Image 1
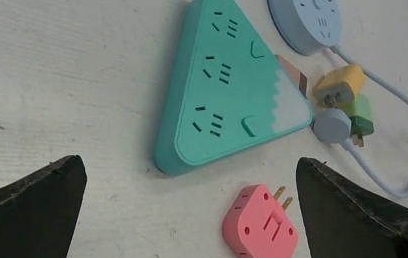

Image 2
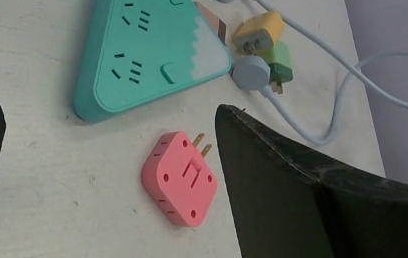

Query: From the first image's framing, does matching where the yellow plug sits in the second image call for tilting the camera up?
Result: No.
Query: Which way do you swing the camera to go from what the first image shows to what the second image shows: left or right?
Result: Right.
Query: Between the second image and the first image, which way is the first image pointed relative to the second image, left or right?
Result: Left.
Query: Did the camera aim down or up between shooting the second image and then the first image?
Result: Up.
